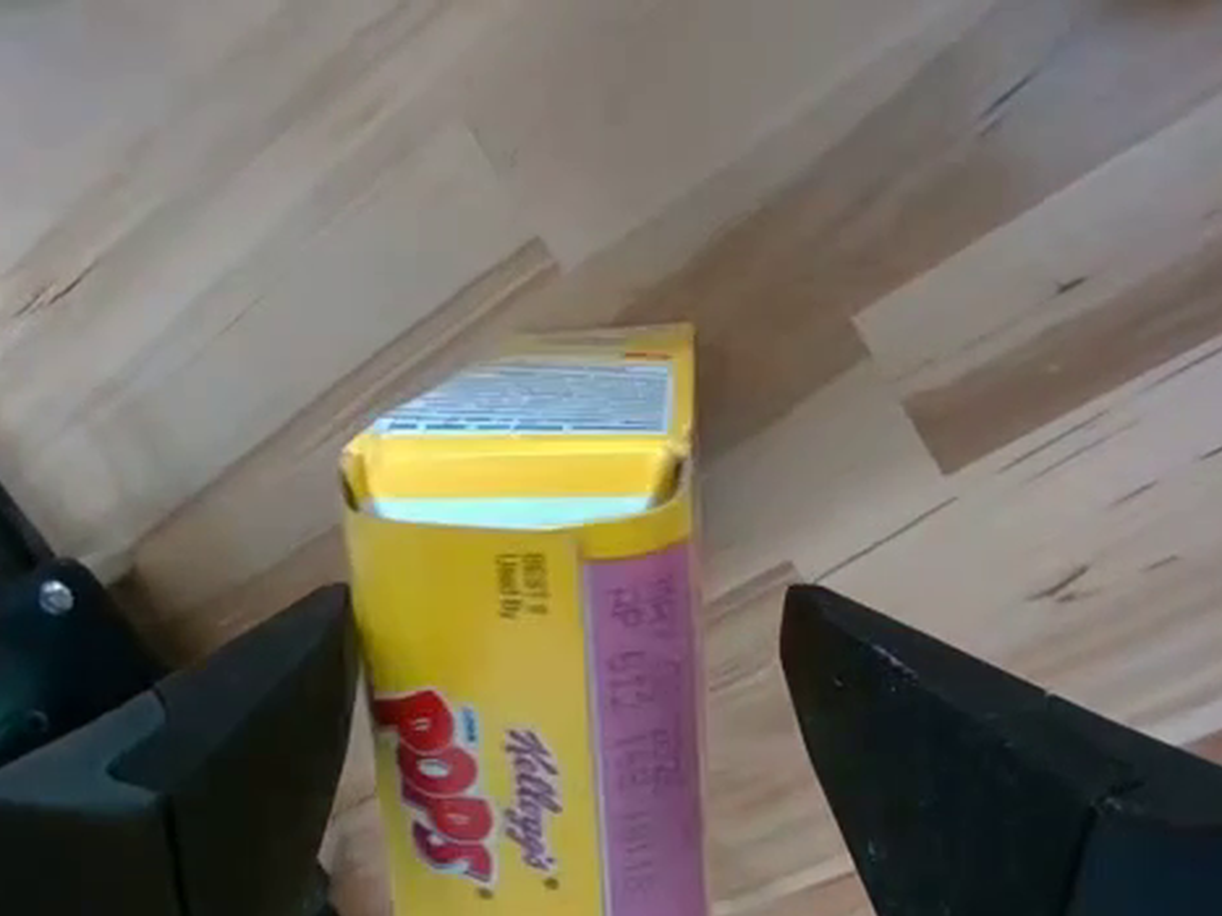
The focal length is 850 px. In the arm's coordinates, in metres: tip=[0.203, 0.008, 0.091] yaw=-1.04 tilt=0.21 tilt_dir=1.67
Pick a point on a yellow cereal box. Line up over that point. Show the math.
Yellow cereal box: pixel (519, 475)
Spot straight below the gripper: (583, 625)
Offset right in the picture ~ -0.006 m
Offset up in the picture ~ 0.024 m
Picture right, in the arm's axes = (cos(yaw), sin(yaw)) = (cos(-1.04), sin(-1.04)) = (0.506, -0.862)
Picture up, in the arm's axes = (-sin(yaw), cos(yaw)) = (0.862, 0.506)
Move = offset right * picture right + offset up * picture up = -0.006 * (0.506, -0.862) + 0.024 * (0.862, 0.506) = (0.018, 0.017) m
Target = tip + move = (0.203, 0.008) + (0.018, 0.017) = (0.221, 0.025) m
Length of the move = sqrt(0.018**2 + 0.017**2) = 0.025 m
Lined up already (within 0.02 m)? 0.025 >= 0.02, so no
